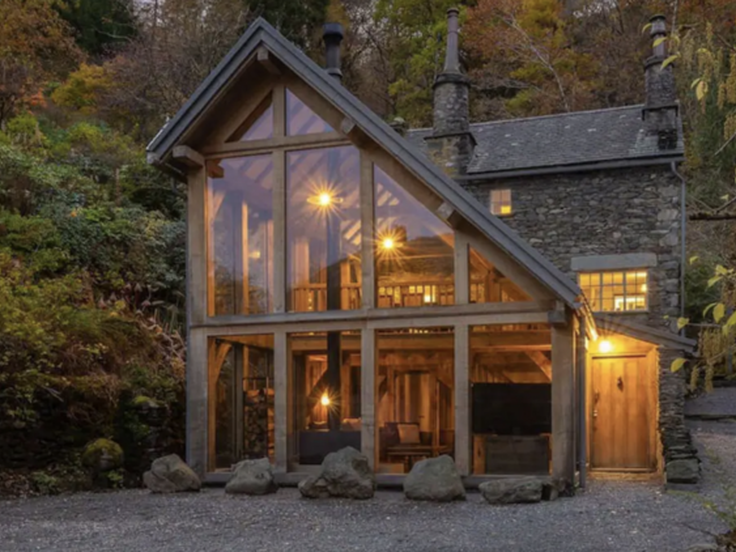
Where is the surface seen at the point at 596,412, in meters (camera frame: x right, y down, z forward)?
(4.41, 2.63, 16.30)

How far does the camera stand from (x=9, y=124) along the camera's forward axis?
23.6 metres

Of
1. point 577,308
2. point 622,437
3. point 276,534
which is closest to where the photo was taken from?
point 276,534

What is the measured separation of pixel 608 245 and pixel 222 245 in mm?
7746

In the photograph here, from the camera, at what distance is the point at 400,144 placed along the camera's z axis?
11.6 m

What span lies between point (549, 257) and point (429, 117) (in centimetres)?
1378

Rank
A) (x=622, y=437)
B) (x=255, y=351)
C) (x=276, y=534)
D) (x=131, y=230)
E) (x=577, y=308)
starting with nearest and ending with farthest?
1. (x=276, y=534)
2. (x=577, y=308)
3. (x=255, y=351)
4. (x=622, y=437)
5. (x=131, y=230)

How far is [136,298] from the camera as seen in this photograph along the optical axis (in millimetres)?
18646

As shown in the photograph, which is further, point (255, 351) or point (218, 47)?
point (218, 47)

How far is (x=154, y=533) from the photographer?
8.90m

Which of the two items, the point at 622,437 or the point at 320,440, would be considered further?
the point at 622,437

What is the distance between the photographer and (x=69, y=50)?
1205 inches

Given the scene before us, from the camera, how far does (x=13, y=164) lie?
737 inches

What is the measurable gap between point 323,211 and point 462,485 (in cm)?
438

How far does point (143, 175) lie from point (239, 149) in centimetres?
1067

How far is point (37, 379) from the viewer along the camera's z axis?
39.3ft

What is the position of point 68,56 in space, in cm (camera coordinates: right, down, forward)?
(-1083, -793, 3135)

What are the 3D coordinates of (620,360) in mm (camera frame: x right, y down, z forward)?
(4866, 1626, 16304)

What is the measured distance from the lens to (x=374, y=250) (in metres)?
12.2

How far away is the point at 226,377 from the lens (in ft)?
42.7

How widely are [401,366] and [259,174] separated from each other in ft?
11.8

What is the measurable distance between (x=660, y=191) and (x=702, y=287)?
27.6 feet

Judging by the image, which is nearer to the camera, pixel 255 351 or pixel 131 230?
pixel 255 351
